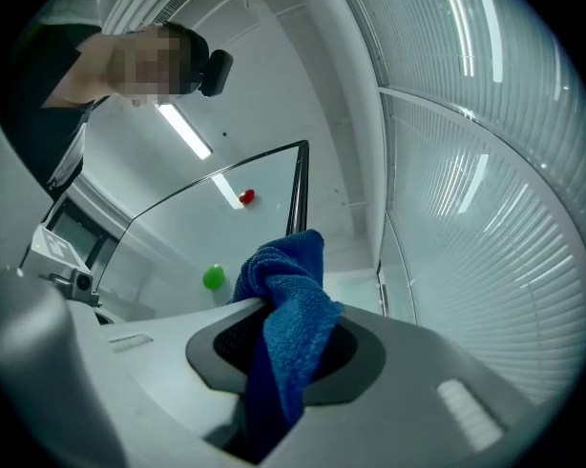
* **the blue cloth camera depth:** 7.2 centimetres
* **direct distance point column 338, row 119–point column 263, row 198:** 201.1 centimetres
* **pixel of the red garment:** not visible
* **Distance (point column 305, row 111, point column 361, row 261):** 303.1 centimetres
